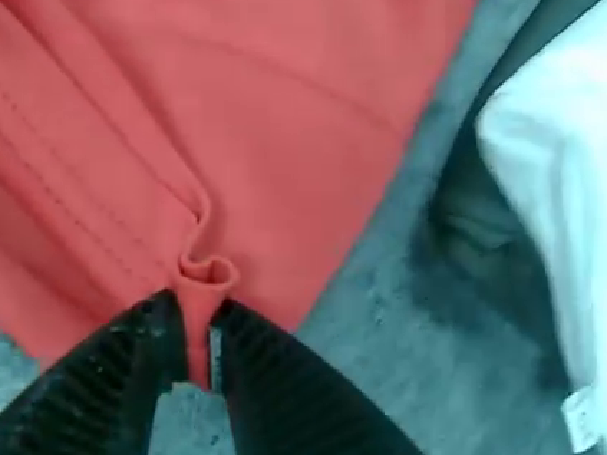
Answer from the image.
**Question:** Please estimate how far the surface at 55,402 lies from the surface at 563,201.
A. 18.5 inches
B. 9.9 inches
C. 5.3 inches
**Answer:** C

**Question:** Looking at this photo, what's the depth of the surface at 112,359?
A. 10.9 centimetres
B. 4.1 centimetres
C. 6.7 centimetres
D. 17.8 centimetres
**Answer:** A

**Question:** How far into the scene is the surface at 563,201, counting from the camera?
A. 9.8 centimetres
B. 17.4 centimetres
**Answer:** B

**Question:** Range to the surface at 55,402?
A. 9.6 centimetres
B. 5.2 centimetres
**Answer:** A

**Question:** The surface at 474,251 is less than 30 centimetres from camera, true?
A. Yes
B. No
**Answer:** A

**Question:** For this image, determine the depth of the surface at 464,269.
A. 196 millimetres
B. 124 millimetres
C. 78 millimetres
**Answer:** A

